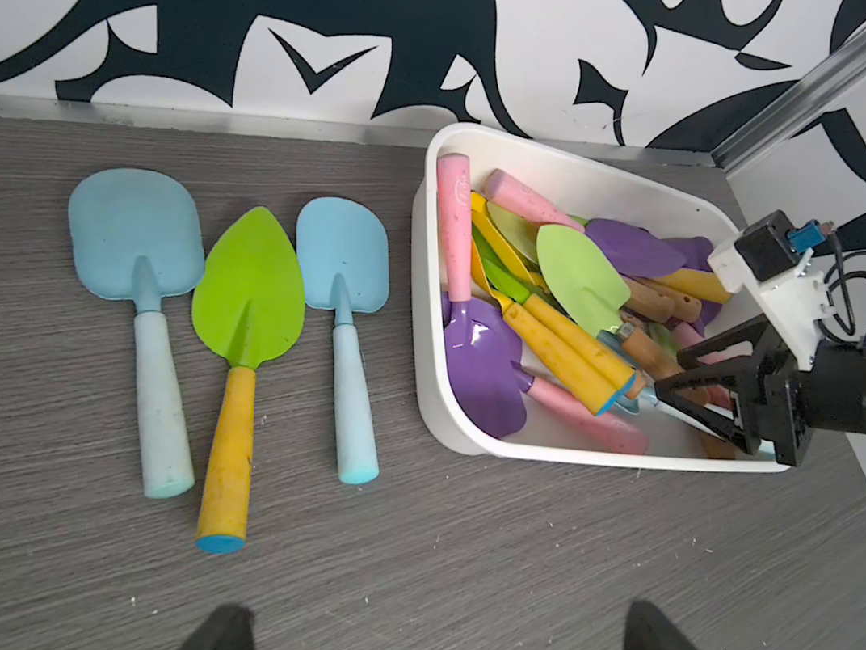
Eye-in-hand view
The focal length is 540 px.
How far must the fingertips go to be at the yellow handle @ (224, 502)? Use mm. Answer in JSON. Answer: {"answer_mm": 228}
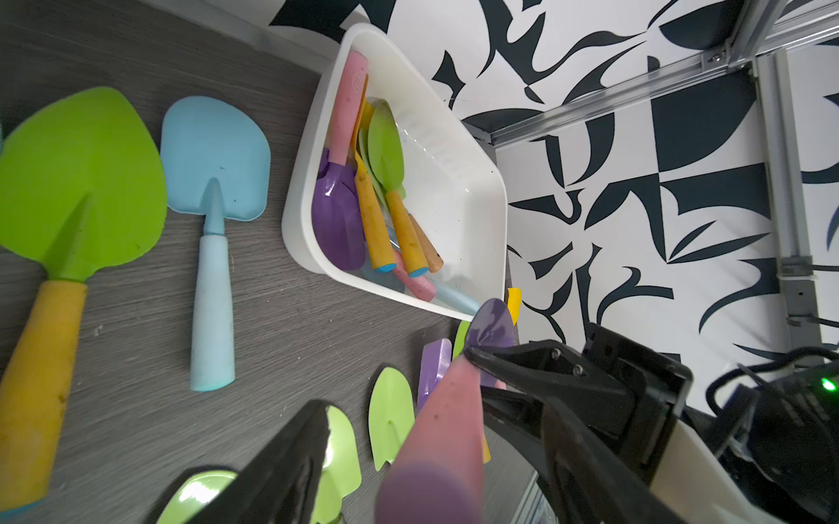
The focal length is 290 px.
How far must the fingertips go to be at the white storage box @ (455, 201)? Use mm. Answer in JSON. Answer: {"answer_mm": 436}
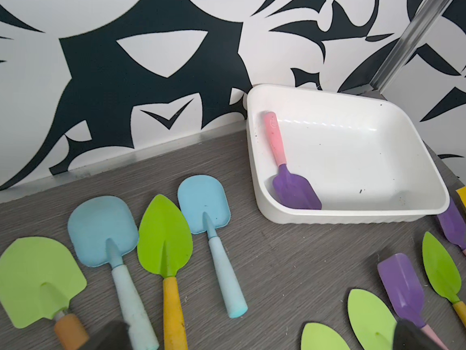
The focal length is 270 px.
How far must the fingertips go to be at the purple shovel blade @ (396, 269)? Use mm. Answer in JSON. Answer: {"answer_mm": 411}
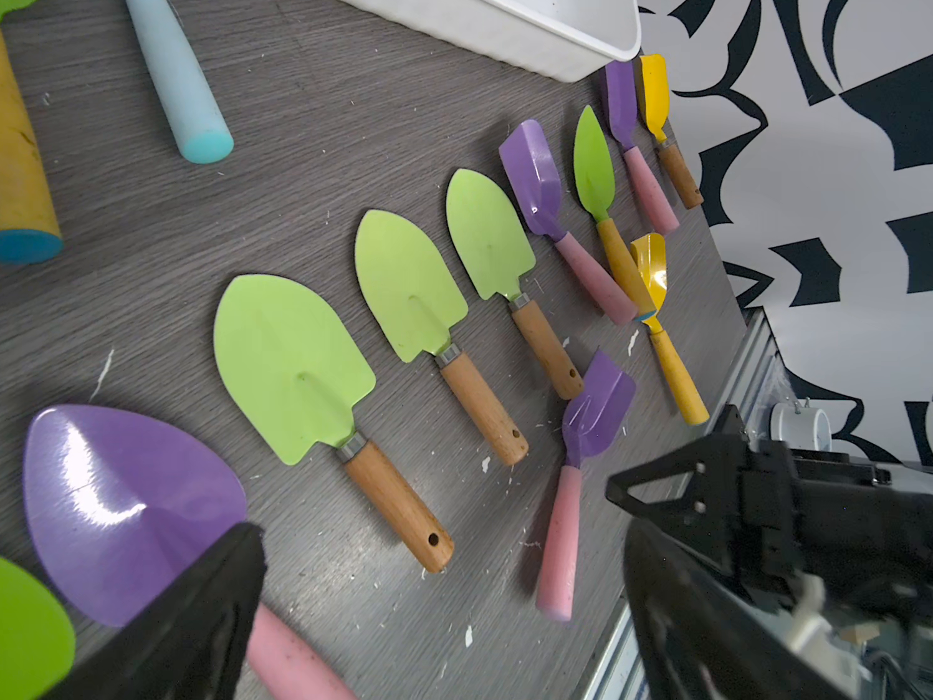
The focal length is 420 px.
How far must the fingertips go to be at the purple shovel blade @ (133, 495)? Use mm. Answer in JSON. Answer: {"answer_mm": 163}
